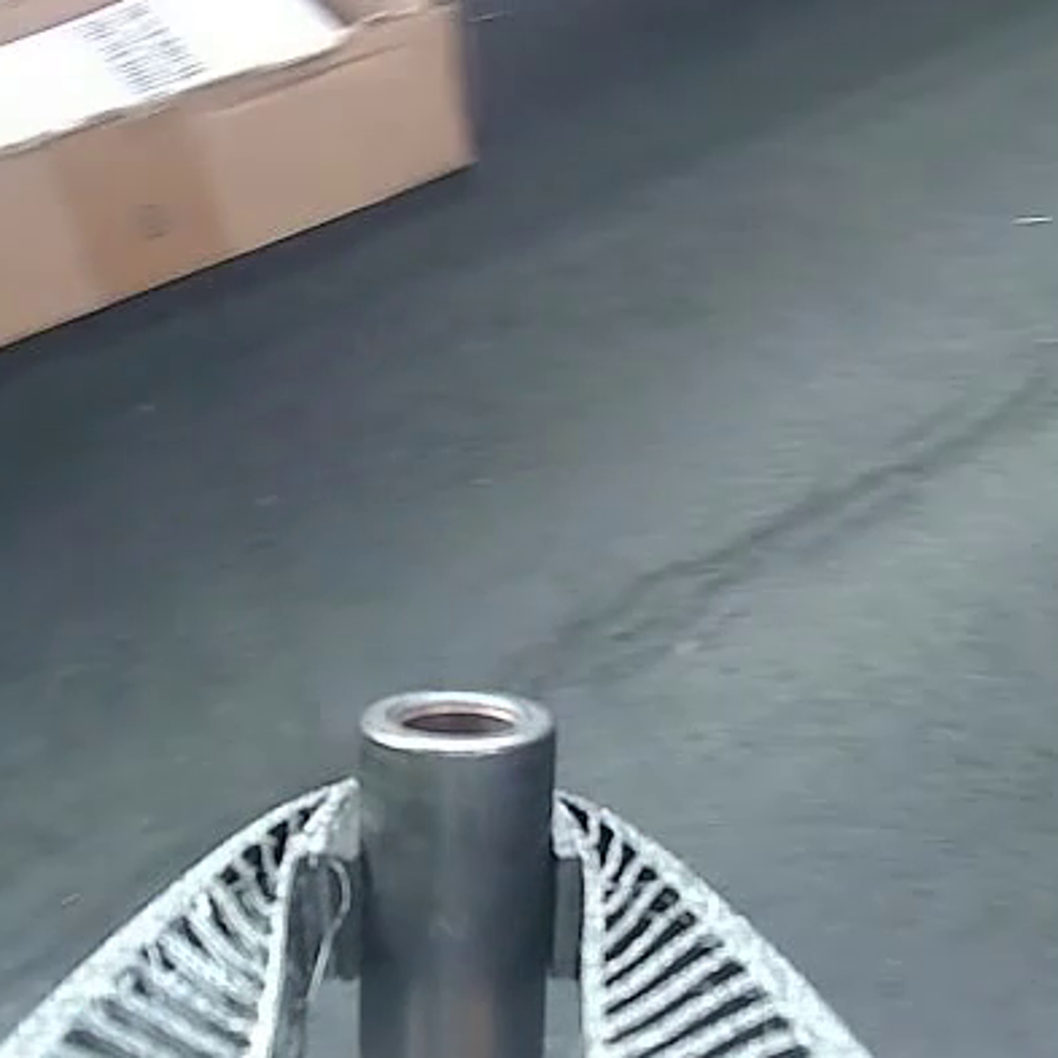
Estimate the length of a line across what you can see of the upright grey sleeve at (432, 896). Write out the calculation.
True span: about 2.0 cm
Edge pixels: (356, 896), (555, 896)
Span in pixels = 555 - 356 = 199 px
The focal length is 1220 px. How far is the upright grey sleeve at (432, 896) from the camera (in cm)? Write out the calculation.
Distance = focal length * true span / span in pixels = 1220 * 2.0 / 199 = 12.3 cm
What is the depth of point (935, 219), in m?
0.33
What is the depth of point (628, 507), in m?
0.28
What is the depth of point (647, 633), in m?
0.25
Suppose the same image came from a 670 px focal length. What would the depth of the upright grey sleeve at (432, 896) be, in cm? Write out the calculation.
Distance = focal length * true span / span in pixels = 670 * 2.0 / 199 = 6.7 cm
